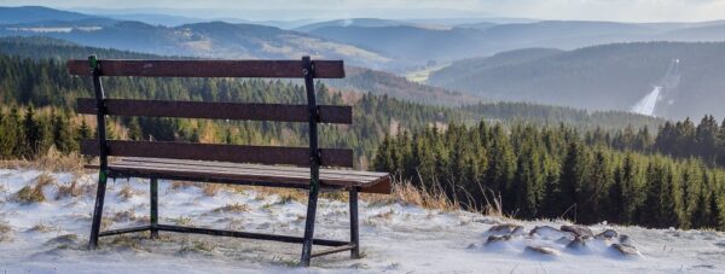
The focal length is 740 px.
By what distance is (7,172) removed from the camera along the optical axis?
33.5 ft

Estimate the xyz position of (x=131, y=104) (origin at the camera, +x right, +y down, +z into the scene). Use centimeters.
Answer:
(-195, -27, 620)

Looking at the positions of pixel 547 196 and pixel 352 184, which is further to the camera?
pixel 547 196

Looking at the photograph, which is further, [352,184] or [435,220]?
[435,220]

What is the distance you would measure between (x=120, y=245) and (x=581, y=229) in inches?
175

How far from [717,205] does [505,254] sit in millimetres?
61931

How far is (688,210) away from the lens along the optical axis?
62688 millimetres

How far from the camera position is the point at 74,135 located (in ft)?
155

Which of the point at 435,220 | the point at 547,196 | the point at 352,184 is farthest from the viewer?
the point at 547,196

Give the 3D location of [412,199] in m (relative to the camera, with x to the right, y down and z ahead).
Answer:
(0.67, 0.84, 9.84)

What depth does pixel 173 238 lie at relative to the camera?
6.98m

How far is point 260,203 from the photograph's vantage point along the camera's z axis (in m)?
9.26

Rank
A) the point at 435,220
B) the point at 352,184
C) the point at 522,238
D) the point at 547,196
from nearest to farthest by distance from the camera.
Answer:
the point at 352,184 → the point at 522,238 → the point at 435,220 → the point at 547,196

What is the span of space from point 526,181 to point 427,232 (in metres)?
55.4

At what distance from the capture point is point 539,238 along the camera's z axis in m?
7.11

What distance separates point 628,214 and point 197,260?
202 ft

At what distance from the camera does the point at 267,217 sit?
833 centimetres

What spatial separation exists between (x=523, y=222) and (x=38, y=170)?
6783mm

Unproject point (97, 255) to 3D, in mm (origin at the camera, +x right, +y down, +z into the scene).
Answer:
(-2110, 942, 5867)

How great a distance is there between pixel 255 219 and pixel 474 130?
71.7 m

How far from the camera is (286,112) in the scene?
18.3 feet

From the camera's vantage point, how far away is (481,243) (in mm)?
7016

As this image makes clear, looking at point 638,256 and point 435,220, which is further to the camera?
point 435,220
